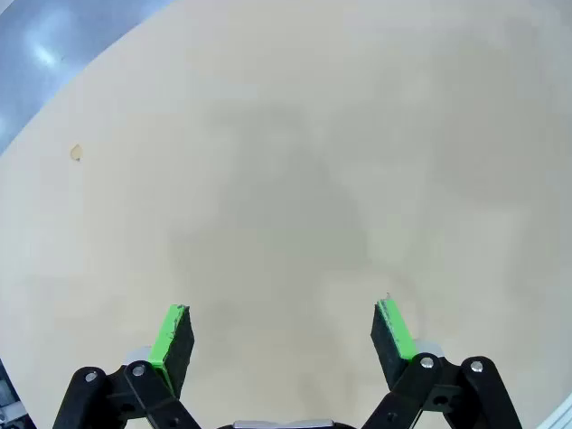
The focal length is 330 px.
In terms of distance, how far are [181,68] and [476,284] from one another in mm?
332

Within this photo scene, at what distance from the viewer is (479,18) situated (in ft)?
0.880

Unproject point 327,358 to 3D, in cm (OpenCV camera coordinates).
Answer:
(3.3, 11.3, 24.0)

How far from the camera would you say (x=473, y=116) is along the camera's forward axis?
0.254 meters

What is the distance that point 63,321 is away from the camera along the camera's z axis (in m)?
0.265

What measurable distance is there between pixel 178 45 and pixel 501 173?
33.3cm

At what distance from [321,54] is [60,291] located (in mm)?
342

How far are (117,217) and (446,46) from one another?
0.355 metres

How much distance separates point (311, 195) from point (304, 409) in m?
0.176

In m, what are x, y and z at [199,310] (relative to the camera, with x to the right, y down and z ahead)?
(-0.071, 0.078, 0.254)

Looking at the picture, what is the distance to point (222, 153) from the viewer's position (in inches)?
10.65

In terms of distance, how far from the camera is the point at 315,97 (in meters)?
0.270

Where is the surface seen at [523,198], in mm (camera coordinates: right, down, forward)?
(213, -15, 240)

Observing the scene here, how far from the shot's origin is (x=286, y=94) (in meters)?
0.273

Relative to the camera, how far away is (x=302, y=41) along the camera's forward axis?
279mm

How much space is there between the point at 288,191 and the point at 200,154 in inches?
3.28

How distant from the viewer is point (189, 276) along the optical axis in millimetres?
259

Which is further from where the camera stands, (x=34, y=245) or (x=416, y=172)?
(x=34, y=245)

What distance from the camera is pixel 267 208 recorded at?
0.260 metres

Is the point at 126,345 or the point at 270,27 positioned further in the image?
the point at 270,27

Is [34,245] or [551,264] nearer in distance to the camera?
[551,264]
